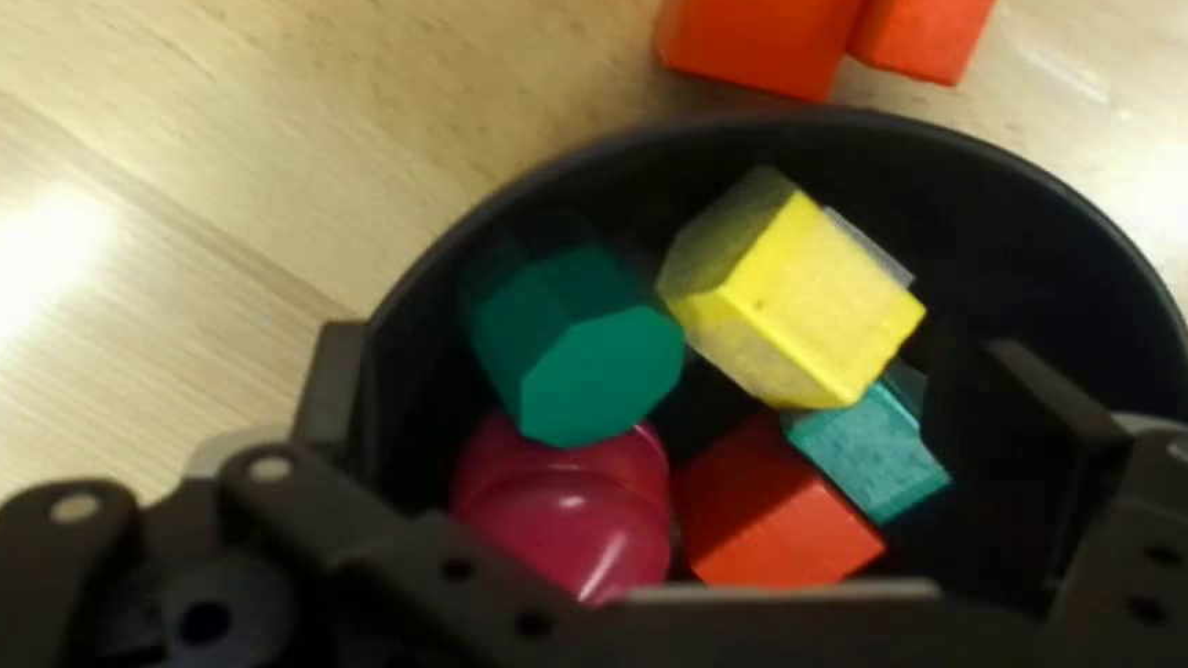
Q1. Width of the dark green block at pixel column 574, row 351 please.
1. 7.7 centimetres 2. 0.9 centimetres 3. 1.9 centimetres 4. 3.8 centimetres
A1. 4. 3.8 centimetres

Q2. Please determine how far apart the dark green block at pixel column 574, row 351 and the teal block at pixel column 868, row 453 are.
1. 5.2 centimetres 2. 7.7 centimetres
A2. 2. 7.7 centimetres

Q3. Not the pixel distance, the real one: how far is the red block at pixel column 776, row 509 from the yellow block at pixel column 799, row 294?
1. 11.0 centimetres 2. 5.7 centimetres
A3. 2. 5.7 centimetres

